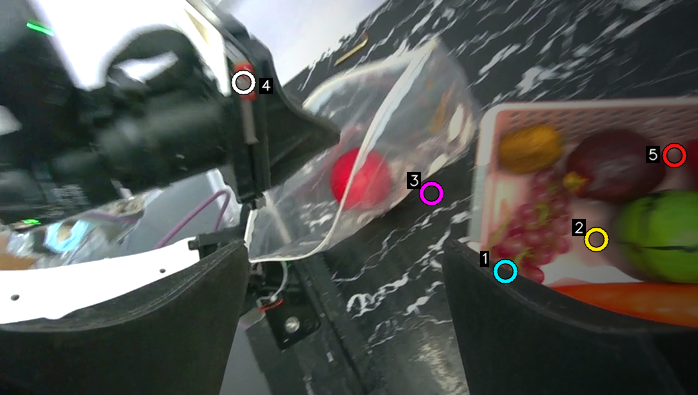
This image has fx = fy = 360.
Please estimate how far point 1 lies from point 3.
About 355 millimetres

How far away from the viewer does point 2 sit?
About 370 millimetres

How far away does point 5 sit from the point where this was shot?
About 352 millimetres

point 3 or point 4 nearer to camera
Point 4

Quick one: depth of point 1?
About 106 millimetres

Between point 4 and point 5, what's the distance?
About 416 millimetres

